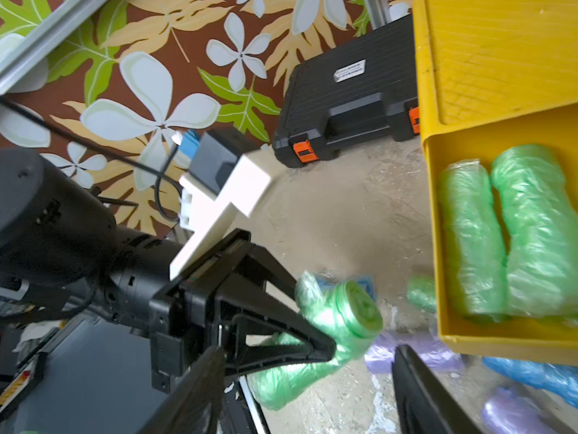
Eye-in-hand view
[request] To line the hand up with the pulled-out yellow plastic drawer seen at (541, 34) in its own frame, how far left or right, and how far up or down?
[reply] You'd move 17.1 centimeters right and 9.9 centimeters up.
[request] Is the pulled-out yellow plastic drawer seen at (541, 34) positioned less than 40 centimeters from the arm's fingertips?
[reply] Yes.
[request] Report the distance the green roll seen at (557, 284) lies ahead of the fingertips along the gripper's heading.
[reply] It's 5.7 centimeters.
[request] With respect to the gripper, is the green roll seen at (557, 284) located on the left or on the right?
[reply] Confirmed: right.
